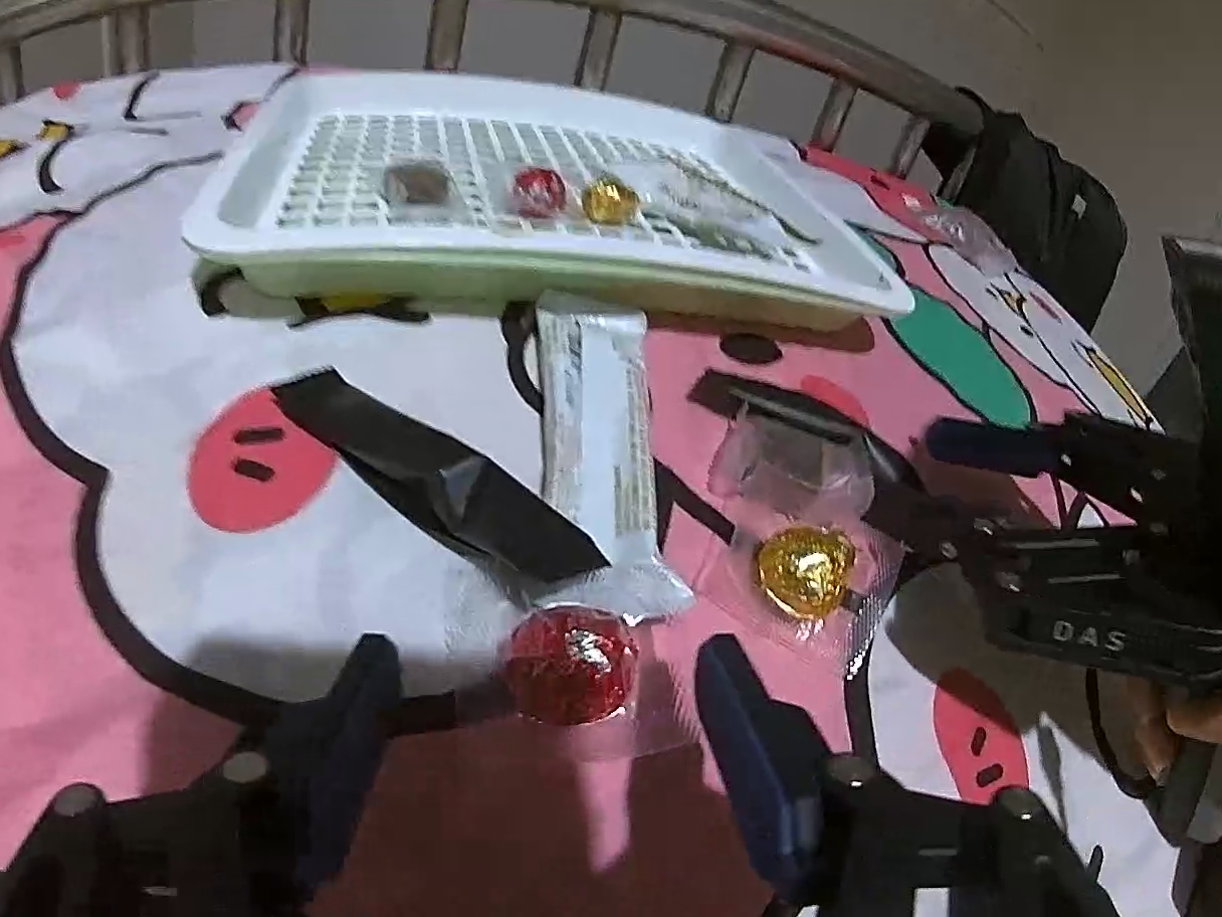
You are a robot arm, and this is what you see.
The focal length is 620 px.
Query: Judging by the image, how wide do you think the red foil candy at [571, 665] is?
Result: Something like 2.6 centimeters.
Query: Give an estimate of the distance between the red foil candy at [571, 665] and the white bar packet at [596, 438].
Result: Close to 7.7 centimeters.
